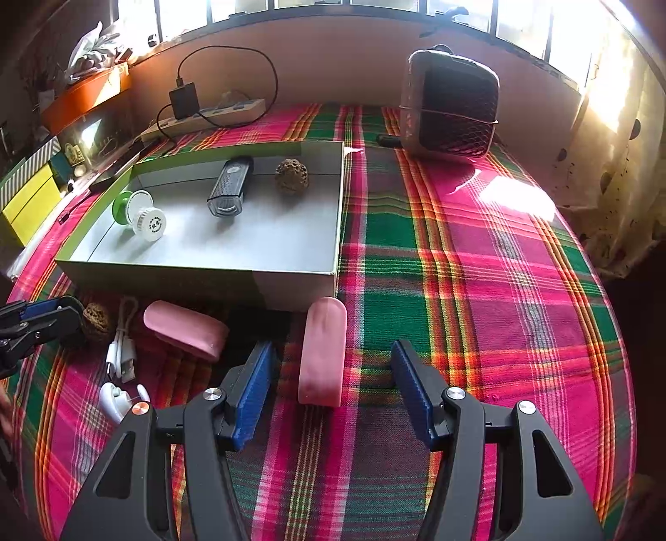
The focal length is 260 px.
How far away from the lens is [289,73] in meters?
0.37

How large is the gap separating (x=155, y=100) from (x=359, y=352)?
688 mm

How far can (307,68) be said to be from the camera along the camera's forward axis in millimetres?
365

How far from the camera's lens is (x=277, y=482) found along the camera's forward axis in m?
0.09

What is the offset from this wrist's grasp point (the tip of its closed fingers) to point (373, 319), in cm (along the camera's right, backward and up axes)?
(2.2, -0.8, 1.4)

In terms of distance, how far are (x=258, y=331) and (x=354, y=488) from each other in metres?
0.09

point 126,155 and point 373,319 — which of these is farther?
point 126,155

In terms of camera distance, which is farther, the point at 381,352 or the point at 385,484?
the point at 381,352

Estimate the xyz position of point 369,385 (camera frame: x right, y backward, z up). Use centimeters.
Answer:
(1.8, -11.6, -5.2)

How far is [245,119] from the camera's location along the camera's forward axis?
344mm

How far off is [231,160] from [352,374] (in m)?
0.21

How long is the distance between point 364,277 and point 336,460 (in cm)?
10.3

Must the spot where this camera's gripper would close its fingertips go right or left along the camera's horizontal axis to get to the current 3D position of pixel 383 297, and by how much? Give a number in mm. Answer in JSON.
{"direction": "right", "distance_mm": 29}

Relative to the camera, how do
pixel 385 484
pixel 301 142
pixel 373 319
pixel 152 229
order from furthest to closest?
pixel 301 142, pixel 152 229, pixel 373 319, pixel 385 484

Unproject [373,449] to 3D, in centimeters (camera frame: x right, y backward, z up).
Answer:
(1.9, -9.6, -7.7)

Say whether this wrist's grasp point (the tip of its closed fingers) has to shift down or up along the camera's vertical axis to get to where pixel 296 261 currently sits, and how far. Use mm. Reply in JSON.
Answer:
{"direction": "up", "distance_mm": 47}

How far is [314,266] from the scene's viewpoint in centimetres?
15.8

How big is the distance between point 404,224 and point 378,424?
142mm

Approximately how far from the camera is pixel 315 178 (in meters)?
0.22

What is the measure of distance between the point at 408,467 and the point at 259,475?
6.8 centimetres

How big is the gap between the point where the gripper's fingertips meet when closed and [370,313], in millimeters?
29

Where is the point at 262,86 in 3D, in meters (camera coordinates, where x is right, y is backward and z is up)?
(-0.138, -0.394, 0.388)

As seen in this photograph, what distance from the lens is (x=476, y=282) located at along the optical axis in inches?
6.01

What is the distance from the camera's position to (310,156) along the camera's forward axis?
208mm

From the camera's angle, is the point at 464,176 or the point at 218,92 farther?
the point at 218,92

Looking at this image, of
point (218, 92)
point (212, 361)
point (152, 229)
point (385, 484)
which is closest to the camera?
point (385, 484)

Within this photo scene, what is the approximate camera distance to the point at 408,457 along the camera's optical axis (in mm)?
93
